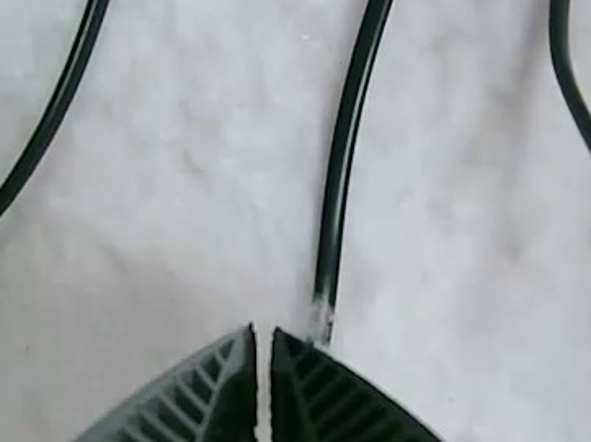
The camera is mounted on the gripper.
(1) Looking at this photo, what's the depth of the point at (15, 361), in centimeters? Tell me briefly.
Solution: About 16.7 cm from the camera.
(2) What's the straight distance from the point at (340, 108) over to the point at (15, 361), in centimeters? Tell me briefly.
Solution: That's roughly 9.2 cm.
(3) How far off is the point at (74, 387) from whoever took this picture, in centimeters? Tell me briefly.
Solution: It's roughly 16.5 cm from the lens.
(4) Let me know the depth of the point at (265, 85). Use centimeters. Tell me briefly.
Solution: Close to 15.8 cm.
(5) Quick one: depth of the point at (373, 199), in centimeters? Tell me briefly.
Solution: The depth is 15.5 cm.
